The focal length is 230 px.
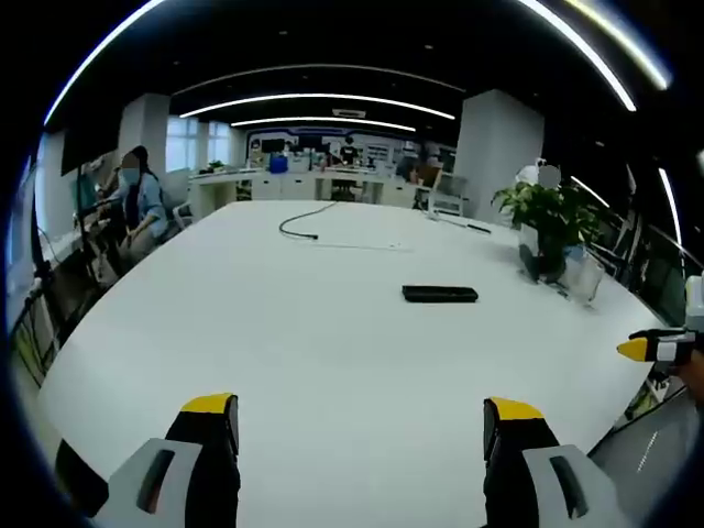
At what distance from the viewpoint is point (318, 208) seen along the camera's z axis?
0.910 m

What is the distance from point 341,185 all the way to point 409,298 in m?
3.126

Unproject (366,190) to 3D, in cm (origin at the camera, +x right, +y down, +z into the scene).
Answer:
(3.6, -116.3, 281.7)

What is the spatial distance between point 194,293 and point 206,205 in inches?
108.73

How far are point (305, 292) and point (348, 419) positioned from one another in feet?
0.762

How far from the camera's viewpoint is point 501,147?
2.198 m

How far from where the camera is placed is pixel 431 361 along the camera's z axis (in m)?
0.275

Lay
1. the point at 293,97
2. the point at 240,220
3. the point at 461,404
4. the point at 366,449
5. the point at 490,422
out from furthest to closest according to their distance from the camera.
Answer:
1. the point at 293,97
2. the point at 240,220
3. the point at 461,404
4. the point at 366,449
5. the point at 490,422

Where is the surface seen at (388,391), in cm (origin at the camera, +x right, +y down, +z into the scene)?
(2.7, 11.7, 23.1)

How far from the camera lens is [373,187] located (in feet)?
8.909

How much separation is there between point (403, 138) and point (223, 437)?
17.371 ft

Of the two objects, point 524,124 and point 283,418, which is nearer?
point 283,418

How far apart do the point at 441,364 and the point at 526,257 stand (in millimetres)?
491

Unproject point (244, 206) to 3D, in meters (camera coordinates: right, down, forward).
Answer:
(-0.528, -0.336, 0.896)

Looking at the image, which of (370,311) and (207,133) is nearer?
(370,311)

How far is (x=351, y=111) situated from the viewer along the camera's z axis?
3.958 metres

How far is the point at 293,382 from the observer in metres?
0.225

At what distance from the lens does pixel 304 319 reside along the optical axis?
31.8 cm

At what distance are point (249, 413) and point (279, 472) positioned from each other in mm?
69

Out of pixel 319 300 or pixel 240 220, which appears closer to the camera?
pixel 319 300

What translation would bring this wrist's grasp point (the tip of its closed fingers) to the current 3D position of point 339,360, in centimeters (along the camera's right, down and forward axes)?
(-2.6, 4.2, 13.8)

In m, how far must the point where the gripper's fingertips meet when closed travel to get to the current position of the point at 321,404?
0.116

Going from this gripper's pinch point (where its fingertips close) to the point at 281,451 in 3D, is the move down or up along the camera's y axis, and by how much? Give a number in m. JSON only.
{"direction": "down", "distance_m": 0.097}

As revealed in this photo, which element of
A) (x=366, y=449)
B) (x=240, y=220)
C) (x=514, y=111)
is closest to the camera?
(x=366, y=449)

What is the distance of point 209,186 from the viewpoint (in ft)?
7.537

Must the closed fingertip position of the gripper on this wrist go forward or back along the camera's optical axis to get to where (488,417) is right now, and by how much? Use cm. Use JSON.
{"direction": "back", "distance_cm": 4.1}

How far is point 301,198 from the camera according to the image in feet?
7.952
